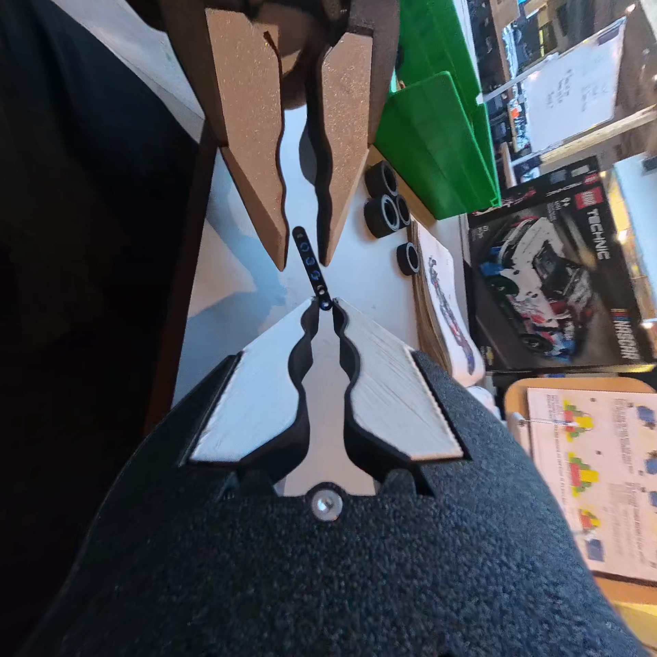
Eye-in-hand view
The camera is separated from the spot at pixel column 144, row 100 by 0.248m.
The camera is separated from the spot at pixel column 70, row 194 by 0.187m.
The camera is separated from the spot at pixel column 221, row 295 by 0.162m.
